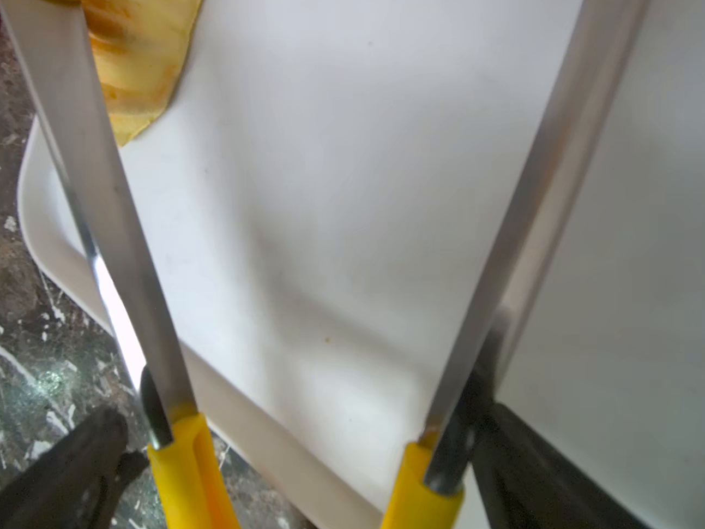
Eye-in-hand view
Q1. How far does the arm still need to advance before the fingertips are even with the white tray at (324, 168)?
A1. 5.6 cm

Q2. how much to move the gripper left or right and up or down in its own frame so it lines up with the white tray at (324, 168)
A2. Right: 0.8 cm; up: 4.5 cm

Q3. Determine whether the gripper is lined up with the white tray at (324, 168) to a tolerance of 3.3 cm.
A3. No

